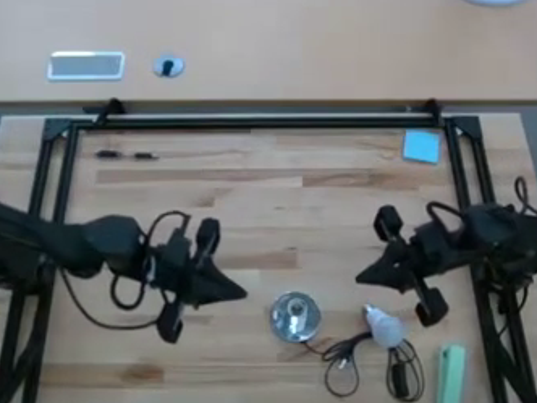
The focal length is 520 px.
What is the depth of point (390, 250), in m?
0.773
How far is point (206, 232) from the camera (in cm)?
77.1
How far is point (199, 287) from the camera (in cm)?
72.7
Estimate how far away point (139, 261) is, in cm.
74.6
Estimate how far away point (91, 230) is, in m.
0.692
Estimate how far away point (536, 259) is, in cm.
87.6
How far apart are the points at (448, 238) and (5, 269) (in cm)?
72.9
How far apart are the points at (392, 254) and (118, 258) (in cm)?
39.6
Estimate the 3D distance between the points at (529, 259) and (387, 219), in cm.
29.3
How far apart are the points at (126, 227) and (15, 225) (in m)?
0.163
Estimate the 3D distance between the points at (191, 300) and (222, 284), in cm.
5.1
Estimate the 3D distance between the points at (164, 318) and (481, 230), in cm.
44.7
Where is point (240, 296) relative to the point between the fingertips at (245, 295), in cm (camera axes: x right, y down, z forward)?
-0.7, 0.1, -0.5
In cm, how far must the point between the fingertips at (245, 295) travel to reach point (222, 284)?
3.7
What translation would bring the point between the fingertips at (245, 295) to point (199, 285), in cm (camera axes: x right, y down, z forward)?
-6.4, -1.7, -1.8
